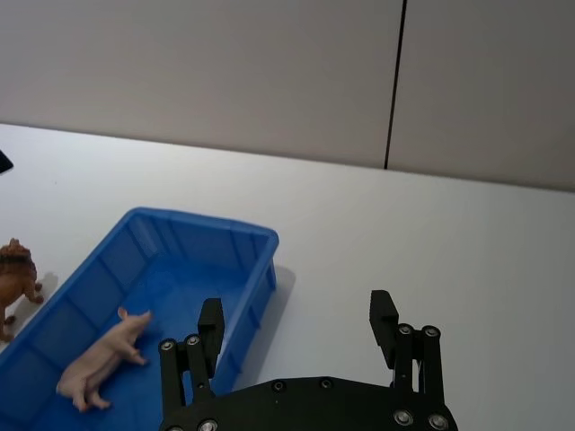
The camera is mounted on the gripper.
Q: Let me know the depth of point [550, 411]. Reply in plain English.
A: The depth of point [550, 411] is 283mm.
Q: Point [413, 189] and the box at pixel [253, 237]: which is further from the camera? Reply in plain English.
A: Of point [413, 189] and the box at pixel [253, 237], the one farther from the camera is point [413, 189].
Q: Distance from camera to point [574, 294]: does it exceed 200mm?
A: Yes.
